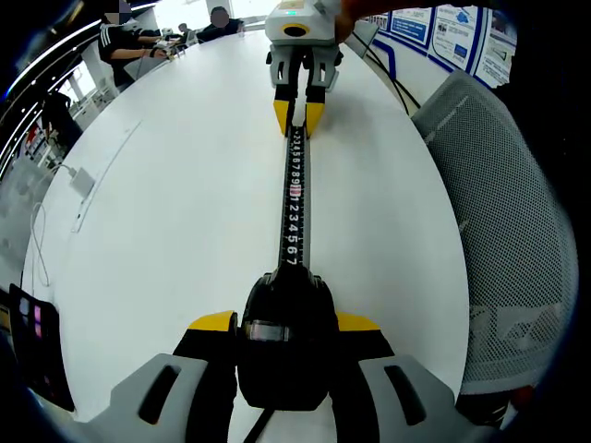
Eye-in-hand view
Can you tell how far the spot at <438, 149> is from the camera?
0.250m.
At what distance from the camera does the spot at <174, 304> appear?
0.154m.
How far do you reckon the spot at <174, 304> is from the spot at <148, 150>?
0.273m.
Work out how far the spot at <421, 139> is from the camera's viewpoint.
0.249m.
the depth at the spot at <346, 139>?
0.242m.
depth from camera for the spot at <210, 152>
0.239m.
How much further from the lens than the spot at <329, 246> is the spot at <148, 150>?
0.082m.
